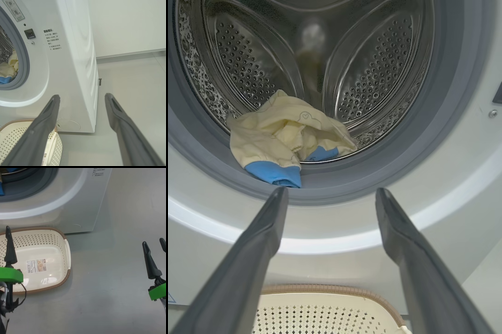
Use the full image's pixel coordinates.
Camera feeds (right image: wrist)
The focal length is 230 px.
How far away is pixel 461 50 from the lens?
0.635 ft

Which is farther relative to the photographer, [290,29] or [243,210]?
[290,29]

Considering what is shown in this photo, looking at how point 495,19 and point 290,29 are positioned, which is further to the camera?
point 290,29

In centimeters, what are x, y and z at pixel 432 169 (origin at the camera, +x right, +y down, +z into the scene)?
(11.4, 0.3, 27.0)

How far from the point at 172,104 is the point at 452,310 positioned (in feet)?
0.899

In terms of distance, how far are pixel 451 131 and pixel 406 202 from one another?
0.106 m

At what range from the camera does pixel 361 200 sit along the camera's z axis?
0.297 metres

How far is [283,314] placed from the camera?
384 millimetres

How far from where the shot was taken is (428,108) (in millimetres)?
241

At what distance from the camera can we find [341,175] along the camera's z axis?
29.6 cm

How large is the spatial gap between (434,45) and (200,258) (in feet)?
1.332

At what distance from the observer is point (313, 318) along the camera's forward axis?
0.398 metres

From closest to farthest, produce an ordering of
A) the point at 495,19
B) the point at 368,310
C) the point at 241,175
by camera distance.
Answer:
the point at 495,19 → the point at 241,175 → the point at 368,310

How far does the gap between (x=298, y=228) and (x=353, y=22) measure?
39.4cm

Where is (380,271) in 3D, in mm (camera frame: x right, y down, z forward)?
(70, 161, 356)

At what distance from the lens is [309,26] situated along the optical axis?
431 millimetres

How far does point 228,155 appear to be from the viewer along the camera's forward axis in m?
0.280

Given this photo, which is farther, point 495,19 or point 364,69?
point 364,69

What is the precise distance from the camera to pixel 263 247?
7.7 centimetres

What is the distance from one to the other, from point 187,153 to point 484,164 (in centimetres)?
33.4

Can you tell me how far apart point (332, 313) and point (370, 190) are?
25.3 centimetres

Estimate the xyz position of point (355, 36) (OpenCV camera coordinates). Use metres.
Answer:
(0.040, -0.263, 0.447)

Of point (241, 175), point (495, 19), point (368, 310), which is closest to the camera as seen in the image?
point (495, 19)
